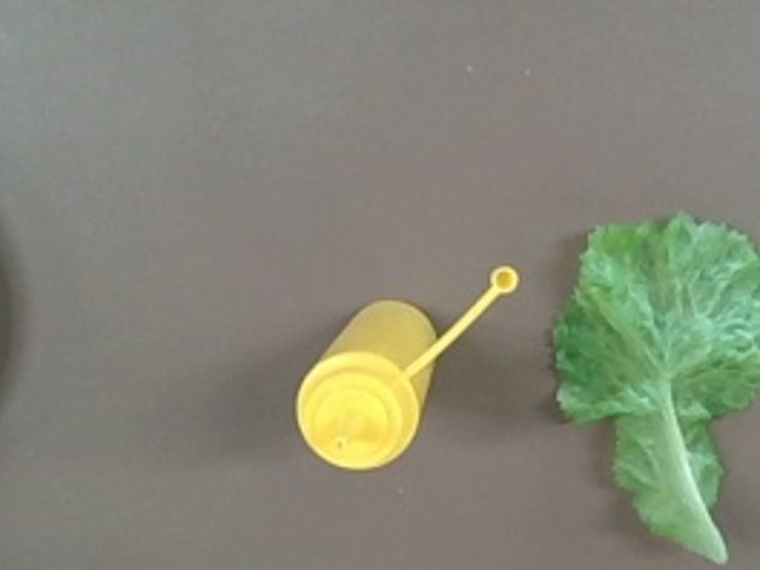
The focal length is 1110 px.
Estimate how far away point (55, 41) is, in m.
0.54
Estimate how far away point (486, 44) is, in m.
0.54
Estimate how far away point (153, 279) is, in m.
0.56
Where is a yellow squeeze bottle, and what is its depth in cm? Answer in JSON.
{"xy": [365, 388], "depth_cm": 42.0}
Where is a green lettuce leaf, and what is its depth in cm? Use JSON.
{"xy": [678, 310], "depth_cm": 54.6}
